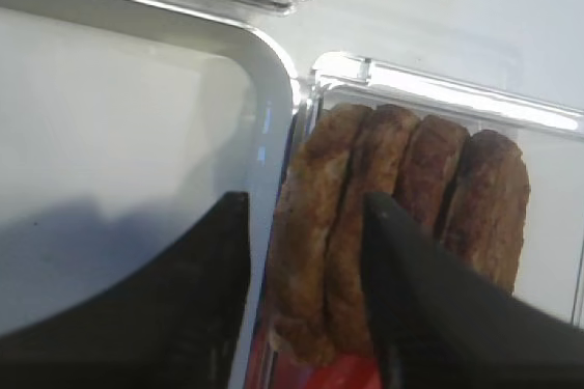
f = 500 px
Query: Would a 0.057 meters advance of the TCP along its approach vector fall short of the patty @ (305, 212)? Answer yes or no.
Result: no
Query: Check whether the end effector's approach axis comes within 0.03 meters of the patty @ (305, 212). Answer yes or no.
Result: yes
